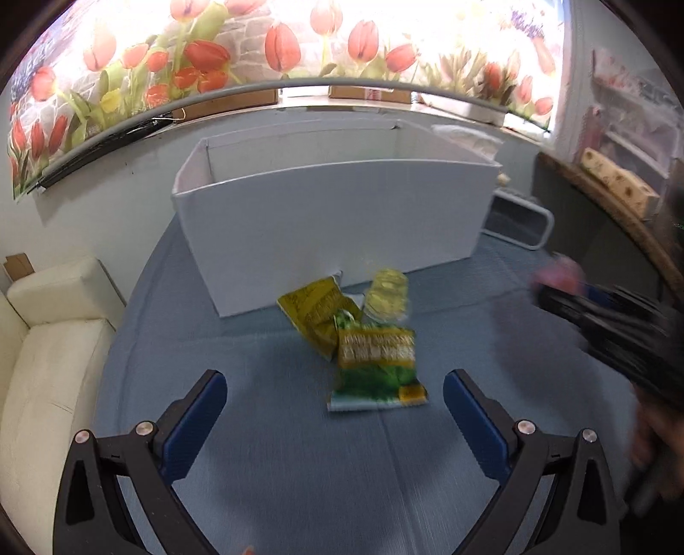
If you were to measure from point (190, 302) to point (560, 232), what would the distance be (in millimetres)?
1116

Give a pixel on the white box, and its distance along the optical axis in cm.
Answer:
[334, 222], 18.8 cm

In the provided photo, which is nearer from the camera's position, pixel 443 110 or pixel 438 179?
pixel 438 179

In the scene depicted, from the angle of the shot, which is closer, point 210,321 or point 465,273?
point 210,321

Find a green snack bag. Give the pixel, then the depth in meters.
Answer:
(376,367), 0.170 meters

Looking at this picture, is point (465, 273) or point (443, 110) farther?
point (443, 110)

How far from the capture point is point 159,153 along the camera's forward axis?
0.384 metres

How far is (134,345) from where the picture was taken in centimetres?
18.9

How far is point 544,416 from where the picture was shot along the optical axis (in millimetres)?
151

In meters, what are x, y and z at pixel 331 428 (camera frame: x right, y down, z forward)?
(-0.004, 0.088, 0.158)

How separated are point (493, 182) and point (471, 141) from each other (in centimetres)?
15.8

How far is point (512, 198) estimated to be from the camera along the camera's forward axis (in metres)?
0.276

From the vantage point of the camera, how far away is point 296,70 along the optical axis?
326mm

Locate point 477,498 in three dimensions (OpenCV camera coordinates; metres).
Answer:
(0.093, 0.136, 0.116)

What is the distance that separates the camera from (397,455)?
0.144m

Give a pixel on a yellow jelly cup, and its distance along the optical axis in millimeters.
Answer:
[387,293], 216 millimeters

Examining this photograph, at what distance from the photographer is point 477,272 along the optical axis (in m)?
0.270

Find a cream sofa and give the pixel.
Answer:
(47, 363)

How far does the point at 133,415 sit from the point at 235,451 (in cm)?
9.5

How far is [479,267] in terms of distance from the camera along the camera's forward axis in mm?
276

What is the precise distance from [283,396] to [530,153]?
0.778 m

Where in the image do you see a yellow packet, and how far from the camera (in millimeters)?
[314, 314], 192 millimeters

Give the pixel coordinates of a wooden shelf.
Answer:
[616, 201]
